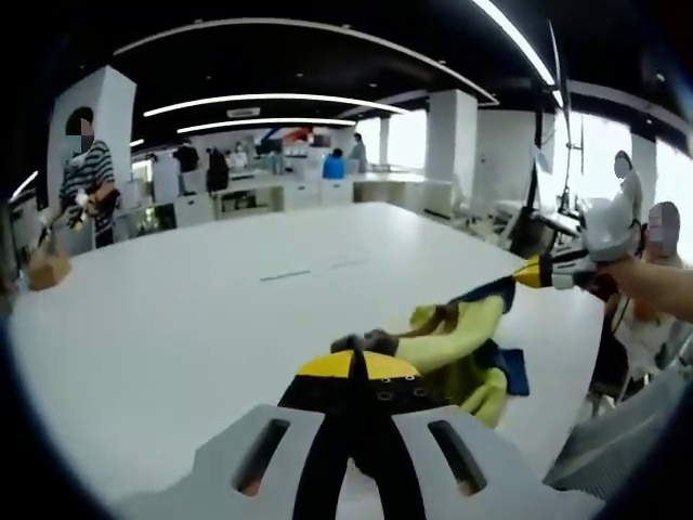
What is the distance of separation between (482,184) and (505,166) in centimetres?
62.8

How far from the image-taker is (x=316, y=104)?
481.9 centimetres

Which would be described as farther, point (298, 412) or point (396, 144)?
point (396, 144)

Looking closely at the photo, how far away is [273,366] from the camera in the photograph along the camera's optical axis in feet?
0.876

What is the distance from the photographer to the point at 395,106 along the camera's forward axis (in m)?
4.640

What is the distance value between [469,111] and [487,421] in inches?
184.59

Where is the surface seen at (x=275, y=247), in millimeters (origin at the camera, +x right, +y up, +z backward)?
(-235, 22, -642)

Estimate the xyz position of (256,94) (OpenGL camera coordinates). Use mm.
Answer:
(-2013, 3228, -3466)

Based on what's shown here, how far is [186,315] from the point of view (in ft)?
1.094

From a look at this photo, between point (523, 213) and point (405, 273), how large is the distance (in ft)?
2.071

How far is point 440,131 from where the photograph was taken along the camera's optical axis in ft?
11.922

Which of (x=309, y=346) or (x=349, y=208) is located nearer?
(x=309, y=346)

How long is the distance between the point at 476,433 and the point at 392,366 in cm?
5.6

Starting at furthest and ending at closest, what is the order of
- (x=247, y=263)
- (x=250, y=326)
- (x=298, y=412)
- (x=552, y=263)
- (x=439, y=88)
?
(x=439, y=88)
(x=247, y=263)
(x=250, y=326)
(x=552, y=263)
(x=298, y=412)

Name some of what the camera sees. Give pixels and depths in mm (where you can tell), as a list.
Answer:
- white worktop (195,315): 338 mm
- garment (460,342)

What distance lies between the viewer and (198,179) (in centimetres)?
176.1

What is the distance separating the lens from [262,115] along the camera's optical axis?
187.59 inches

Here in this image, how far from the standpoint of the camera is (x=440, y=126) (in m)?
3.596
